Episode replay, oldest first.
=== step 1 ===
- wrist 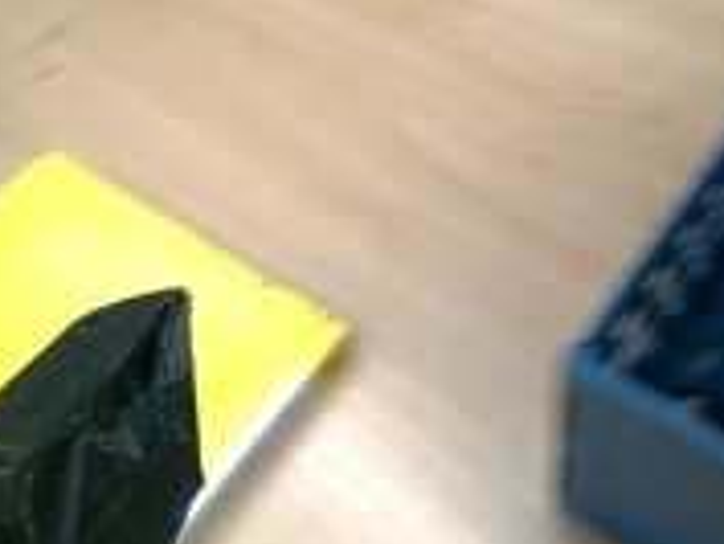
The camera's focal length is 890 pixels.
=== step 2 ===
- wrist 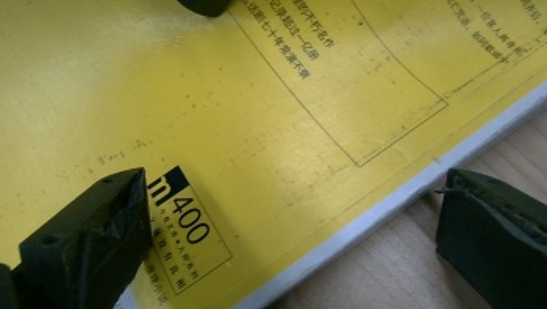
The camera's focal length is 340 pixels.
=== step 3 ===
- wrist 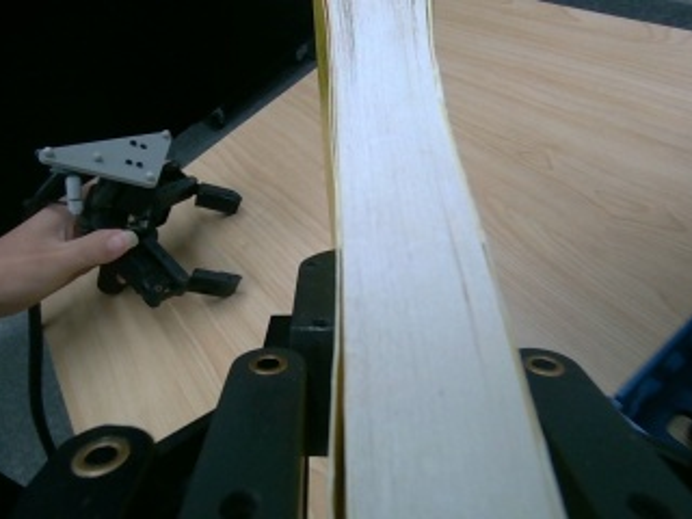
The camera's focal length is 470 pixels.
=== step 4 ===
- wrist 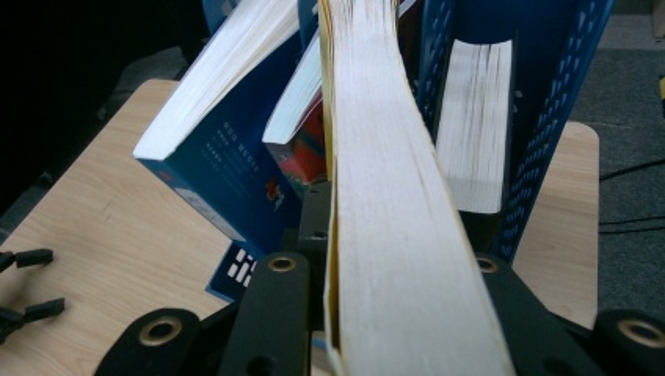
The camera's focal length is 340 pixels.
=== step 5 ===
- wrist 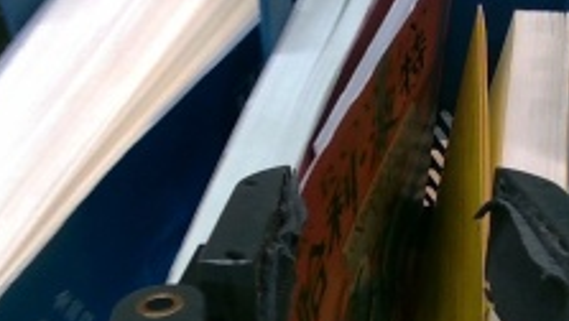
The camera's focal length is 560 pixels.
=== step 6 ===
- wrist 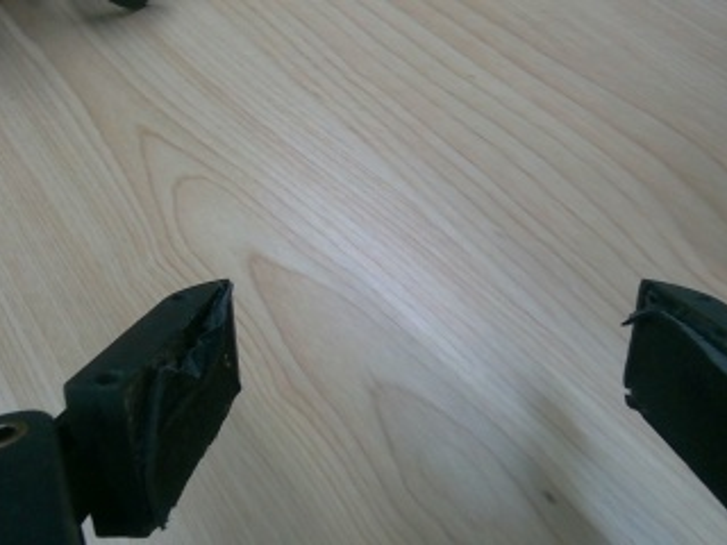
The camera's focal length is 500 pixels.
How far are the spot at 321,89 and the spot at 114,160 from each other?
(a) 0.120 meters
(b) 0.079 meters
b
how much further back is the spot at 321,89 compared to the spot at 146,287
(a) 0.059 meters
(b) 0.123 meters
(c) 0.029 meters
c
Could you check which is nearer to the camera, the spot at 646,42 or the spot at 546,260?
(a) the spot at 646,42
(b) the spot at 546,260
b
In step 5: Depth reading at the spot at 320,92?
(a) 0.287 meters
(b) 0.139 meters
b
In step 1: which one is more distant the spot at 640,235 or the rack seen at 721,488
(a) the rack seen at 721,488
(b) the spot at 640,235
b
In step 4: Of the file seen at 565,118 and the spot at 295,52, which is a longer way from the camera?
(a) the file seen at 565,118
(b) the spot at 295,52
b
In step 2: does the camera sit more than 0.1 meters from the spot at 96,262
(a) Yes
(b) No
b
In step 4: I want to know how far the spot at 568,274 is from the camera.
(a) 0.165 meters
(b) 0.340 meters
b
